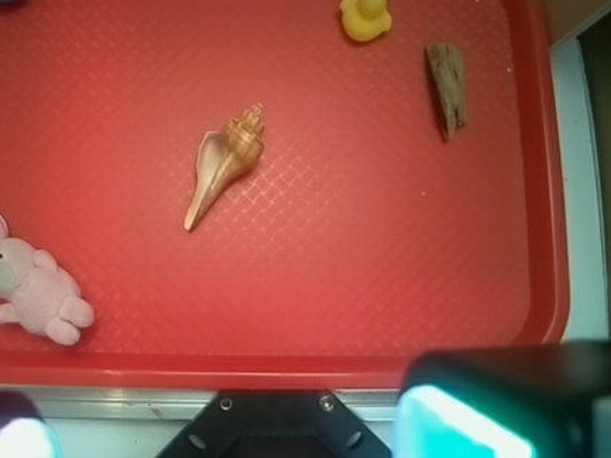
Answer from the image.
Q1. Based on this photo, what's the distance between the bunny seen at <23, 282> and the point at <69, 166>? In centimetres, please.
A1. ~8.5 cm

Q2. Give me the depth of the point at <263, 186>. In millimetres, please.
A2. ~313 mm

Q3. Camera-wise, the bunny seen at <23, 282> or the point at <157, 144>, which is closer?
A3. the bunny seen at <23, 282>

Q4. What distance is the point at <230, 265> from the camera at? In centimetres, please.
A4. ~30.2 cm

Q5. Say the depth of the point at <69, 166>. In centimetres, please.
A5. ~29.5 cm

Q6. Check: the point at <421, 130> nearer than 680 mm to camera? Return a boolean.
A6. true

